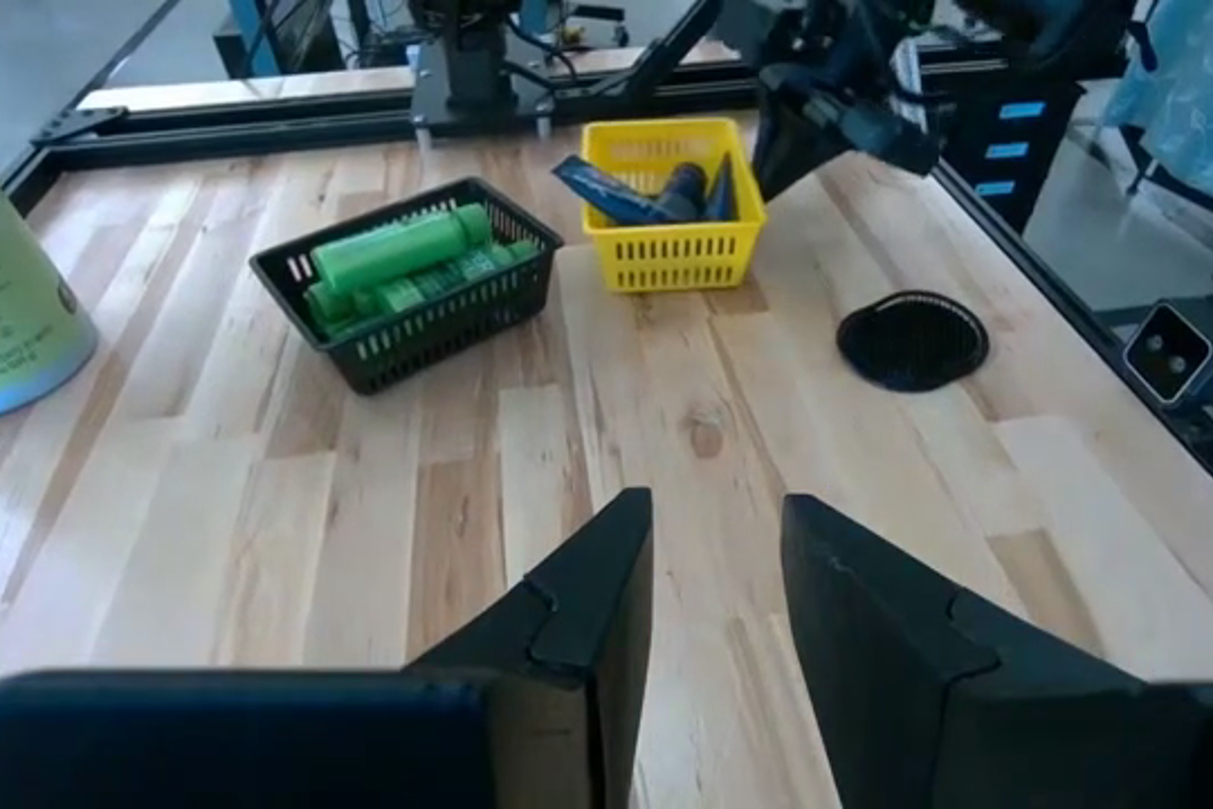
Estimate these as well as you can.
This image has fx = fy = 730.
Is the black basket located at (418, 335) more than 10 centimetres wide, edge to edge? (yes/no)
Yes
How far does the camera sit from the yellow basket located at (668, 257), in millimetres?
460 millimetres
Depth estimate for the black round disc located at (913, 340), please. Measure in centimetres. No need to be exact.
44 centimetres
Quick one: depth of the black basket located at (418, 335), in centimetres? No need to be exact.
41 centimetres
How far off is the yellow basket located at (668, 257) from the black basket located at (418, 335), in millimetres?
159 millimetres
